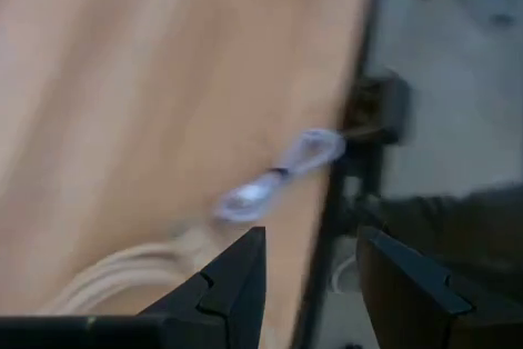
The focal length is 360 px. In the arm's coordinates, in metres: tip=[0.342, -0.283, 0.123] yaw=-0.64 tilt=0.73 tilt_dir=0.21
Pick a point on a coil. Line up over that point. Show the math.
Coil: at (130, 275)
Where the gripper would land: (188, 240)
Gap right in the picture ≈ -0.031 m
Gap up in the picture ≈ -0.020 m
Picture right, in the arm's axes = (cos(yaw), sin(yaw)) = (cos(-0.64), sin(-0.64)) = (0.802, -0.597)
Picture up, in the arm's axes = (-sin(yaw), cos(yaw)) = (0.597, 0.802)
Move = gap right × picture right + gap up × picture up = -0.031 × (0.802, -0.597) + (-0.020) × (0.597, 0.802) = (-0.037, 0.002) m
Target = tip + move = (0.342, -0.283) + (-0.037, 0.002) = (0.305, -0.281) m
Distance to move = √((-0.037)² + 0.002²) = 0.037 m
Already lined up (within 0.02 m)? 0.037 ≥ 0.02, so no
